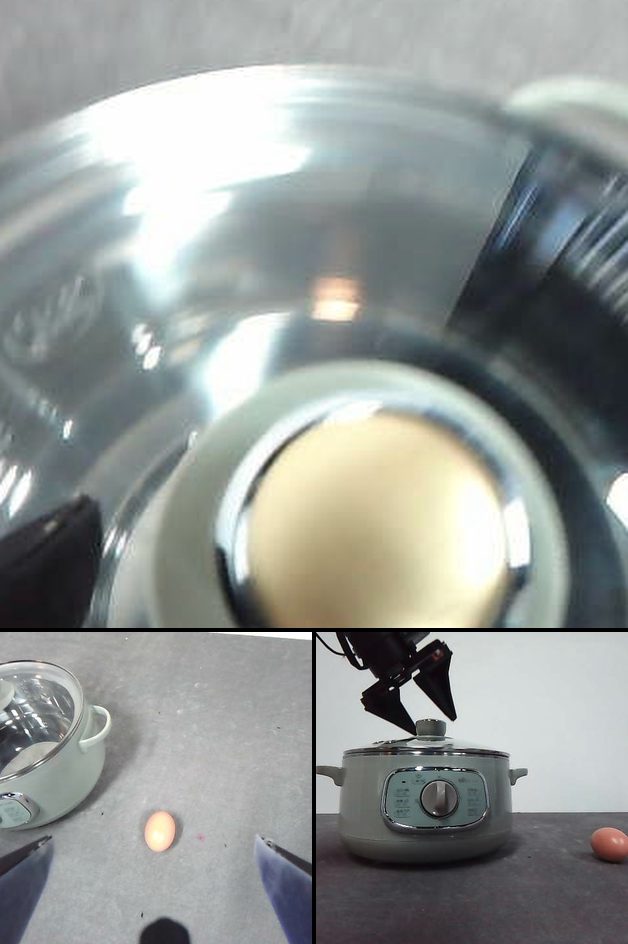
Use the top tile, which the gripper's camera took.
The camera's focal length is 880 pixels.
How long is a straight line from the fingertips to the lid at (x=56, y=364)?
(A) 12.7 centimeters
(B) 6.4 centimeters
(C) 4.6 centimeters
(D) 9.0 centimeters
(A)

